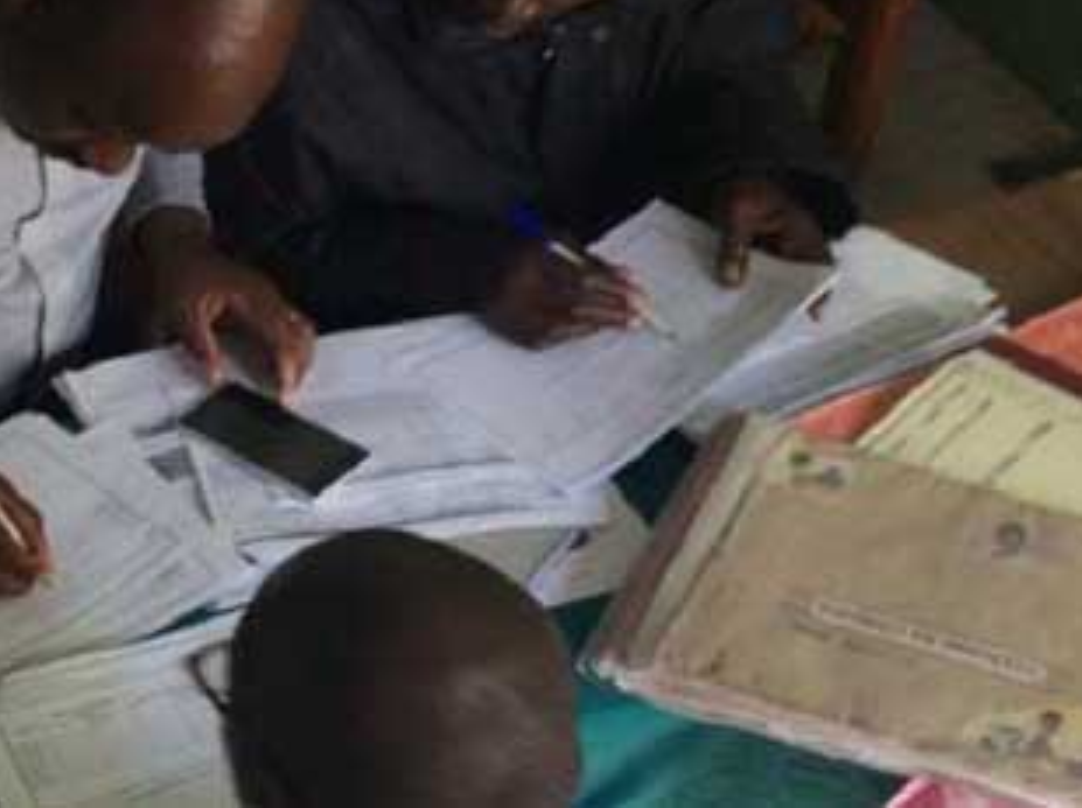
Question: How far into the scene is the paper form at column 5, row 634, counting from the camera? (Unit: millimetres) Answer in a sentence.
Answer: From the lens, the paper form at column 5, row 634 is about 1616 mm away.

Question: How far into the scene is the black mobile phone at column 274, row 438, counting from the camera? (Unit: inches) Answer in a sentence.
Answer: Relative to the camera, the black mobile phone at column 274, row 438 sits at a depth of 68.9 in.

